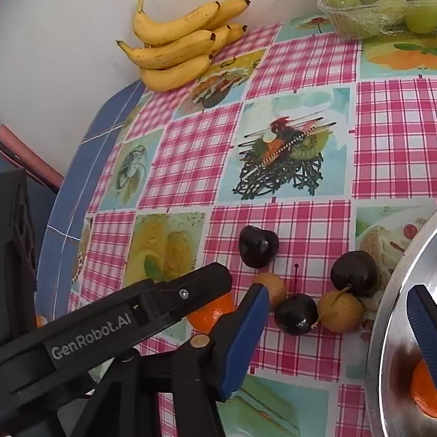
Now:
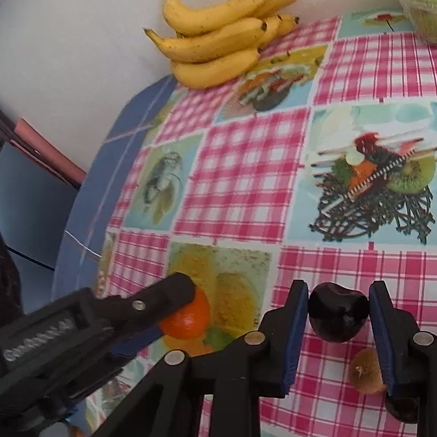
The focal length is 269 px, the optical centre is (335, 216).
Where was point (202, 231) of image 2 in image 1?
[159, 204]
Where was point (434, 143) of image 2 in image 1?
[330, 120]
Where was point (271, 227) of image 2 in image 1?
[207, 194]
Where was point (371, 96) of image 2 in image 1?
[288, 88]
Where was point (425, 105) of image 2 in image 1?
[329, 91]
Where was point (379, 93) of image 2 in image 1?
[294, 86]
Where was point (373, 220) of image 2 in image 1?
[277, 181]
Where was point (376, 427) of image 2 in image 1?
[277, 347]
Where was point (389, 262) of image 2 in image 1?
[285, 211]
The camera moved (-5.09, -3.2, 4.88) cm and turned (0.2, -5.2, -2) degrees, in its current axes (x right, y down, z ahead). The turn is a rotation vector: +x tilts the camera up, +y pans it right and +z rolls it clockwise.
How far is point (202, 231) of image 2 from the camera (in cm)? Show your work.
In image 1: (159, 204)
Lens distortion: too large to triangulate
Depth ≈ 21.0 cm
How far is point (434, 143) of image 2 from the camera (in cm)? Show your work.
In image 1: (330, 120)
Lens distortion: too large to triangulate
Depth ≈ 17.7 cm
